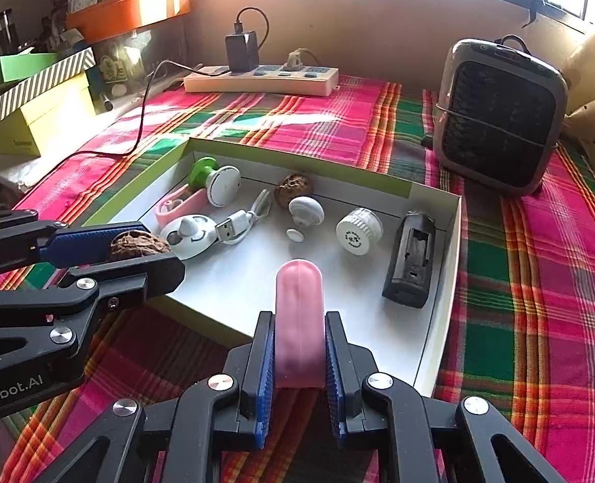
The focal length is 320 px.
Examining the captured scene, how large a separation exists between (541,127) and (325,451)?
278 mm

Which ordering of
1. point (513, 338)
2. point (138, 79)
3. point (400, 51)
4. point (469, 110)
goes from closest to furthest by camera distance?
point (513, 338), point (469, 110), point (400, 51), point (138, 79)

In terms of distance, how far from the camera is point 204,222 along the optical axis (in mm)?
212

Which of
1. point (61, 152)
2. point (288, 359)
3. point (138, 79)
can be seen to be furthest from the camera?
point (138, 79)

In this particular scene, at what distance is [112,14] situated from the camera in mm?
390

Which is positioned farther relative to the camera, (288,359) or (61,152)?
(61,152)

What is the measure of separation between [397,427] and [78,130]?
59.8cm

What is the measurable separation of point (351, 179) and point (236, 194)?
96mm

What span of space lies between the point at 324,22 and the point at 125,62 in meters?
0.395

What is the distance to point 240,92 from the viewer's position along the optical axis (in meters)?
0.451

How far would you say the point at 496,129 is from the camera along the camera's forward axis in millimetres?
218

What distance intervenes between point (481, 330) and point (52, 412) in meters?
0.276

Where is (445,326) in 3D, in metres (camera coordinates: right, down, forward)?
(0.071, 0.041, 0.135)

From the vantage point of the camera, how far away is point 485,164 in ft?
0.796

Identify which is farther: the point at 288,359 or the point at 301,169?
the point at 301,169

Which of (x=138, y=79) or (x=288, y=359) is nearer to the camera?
(x=288, y=359)

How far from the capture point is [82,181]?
1.001 feet

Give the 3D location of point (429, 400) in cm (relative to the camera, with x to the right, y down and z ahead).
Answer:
(3.6, 4.3, 7.2)

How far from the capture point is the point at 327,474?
12.0 centimetres

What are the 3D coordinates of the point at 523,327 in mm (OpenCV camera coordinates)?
(149, 56, 163)

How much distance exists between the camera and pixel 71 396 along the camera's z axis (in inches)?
5.57

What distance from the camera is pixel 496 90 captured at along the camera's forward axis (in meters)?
0.200

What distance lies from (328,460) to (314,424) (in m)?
0.021
